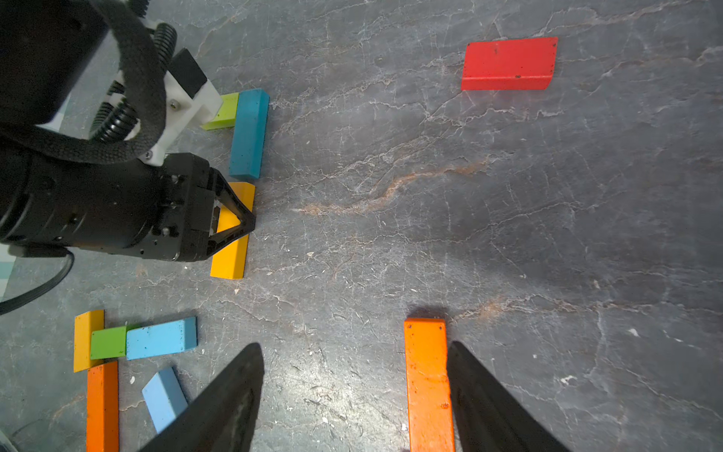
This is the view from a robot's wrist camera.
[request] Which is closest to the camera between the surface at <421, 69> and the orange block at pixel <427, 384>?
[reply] orange block at pixel <427, 384>
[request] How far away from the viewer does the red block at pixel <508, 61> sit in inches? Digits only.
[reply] 7.5
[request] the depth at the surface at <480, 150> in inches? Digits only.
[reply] 7.9
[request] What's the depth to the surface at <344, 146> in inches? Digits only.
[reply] 9.5
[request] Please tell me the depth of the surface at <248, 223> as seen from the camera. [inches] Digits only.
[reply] 9.8
